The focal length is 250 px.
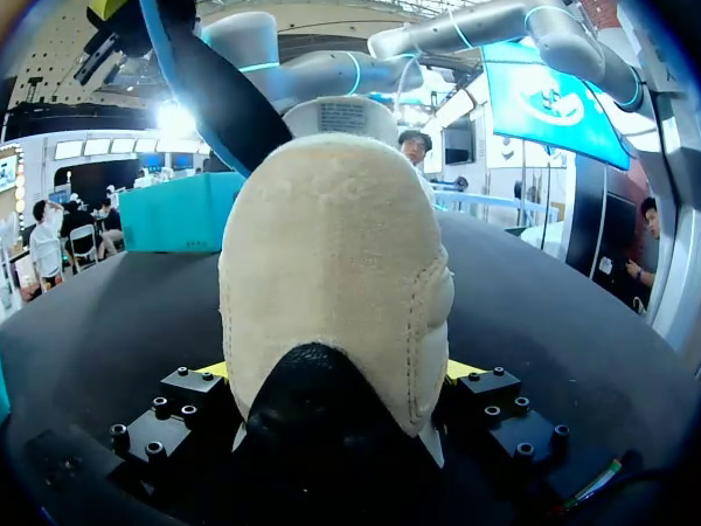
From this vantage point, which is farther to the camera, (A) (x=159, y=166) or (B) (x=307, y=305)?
(A) (x=159, y=166)

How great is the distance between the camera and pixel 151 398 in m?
0.098

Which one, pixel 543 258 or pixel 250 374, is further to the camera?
pixel 543 258

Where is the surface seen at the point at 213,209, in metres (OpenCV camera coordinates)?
(-0.232, -0.091, 0.366)

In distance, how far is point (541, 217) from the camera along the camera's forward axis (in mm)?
2091

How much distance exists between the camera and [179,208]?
0.358 meters

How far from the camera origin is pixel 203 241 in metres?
0.376

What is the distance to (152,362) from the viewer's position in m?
0.128

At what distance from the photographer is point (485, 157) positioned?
161.10 inches

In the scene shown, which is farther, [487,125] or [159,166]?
[159,166]

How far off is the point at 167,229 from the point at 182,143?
6591 mm

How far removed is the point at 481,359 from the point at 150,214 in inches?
22.09

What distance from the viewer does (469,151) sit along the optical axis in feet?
14.759

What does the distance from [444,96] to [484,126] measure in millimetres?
1535

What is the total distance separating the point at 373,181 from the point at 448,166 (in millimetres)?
5713

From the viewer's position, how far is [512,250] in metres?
0.408

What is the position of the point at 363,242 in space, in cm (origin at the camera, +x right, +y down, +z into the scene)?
(0.3, -0.4, 5.4)
